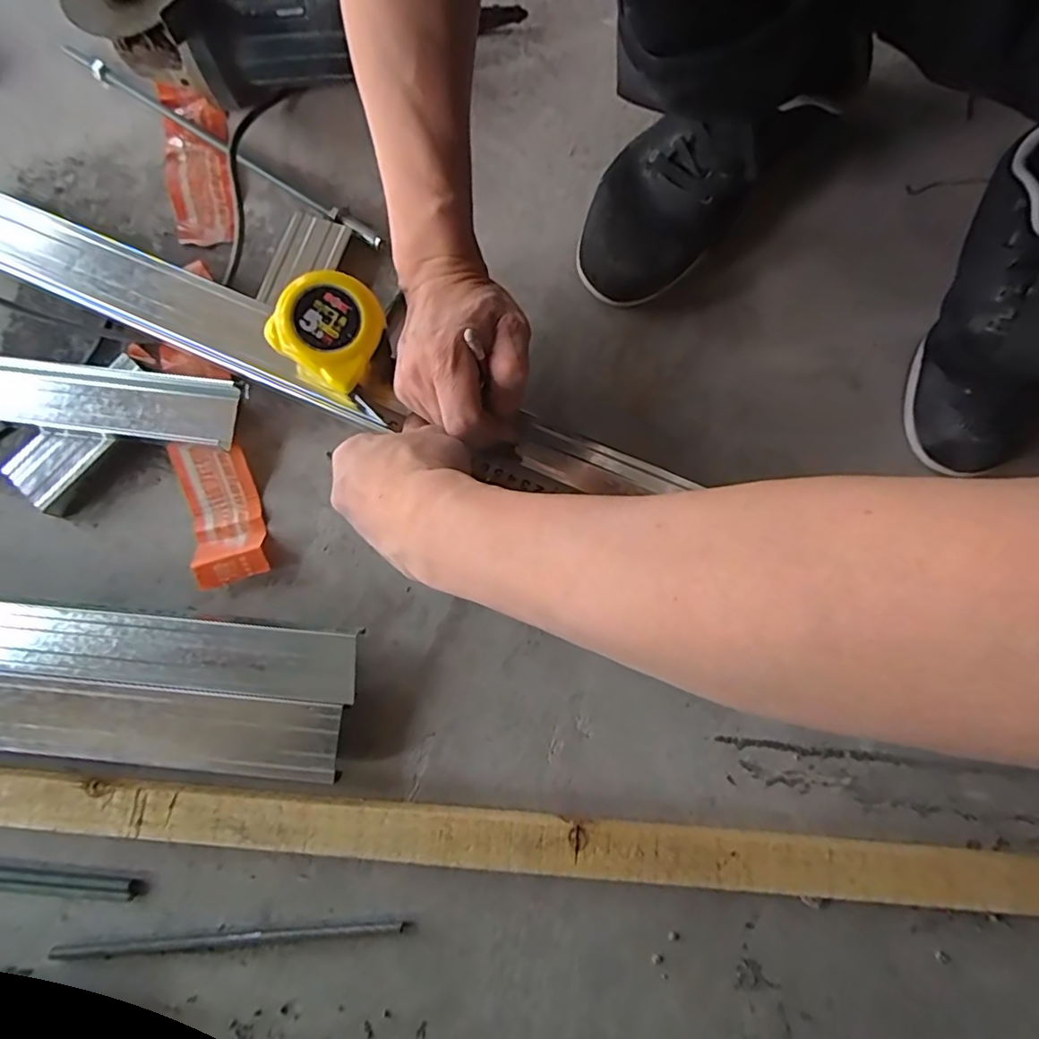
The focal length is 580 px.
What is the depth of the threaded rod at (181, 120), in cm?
47.6
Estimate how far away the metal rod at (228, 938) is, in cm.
37.5
